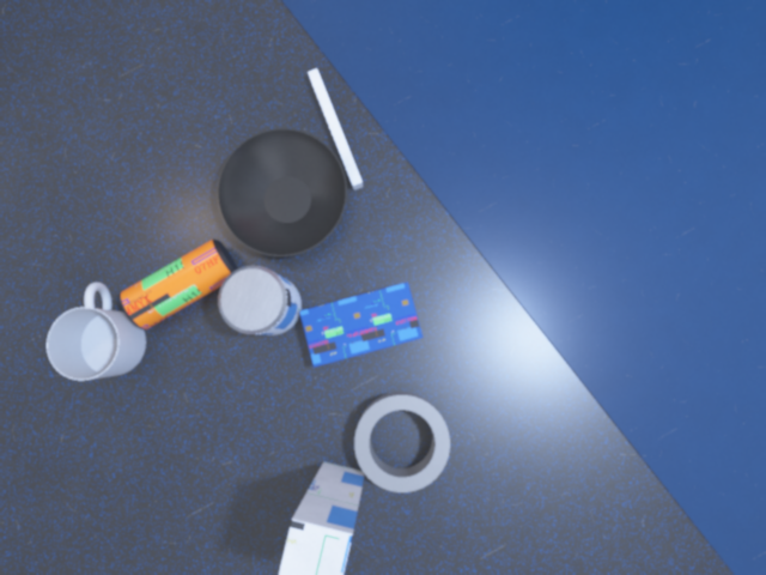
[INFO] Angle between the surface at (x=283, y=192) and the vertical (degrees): 90 deg
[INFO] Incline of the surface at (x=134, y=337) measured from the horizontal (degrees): 89 deg
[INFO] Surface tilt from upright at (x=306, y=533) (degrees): 90 deg
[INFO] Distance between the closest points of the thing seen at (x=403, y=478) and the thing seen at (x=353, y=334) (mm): 55 millimeters
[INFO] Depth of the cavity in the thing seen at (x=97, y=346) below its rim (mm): 71 millimeters
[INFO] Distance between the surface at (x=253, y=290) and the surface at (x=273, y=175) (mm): 187 millimeters
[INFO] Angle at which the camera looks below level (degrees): 85 deg
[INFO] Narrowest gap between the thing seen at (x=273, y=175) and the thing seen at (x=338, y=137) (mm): 15 millimeters
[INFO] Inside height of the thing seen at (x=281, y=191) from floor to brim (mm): 39 millimeters
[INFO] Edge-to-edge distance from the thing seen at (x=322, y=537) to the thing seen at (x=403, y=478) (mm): 7 millimeters
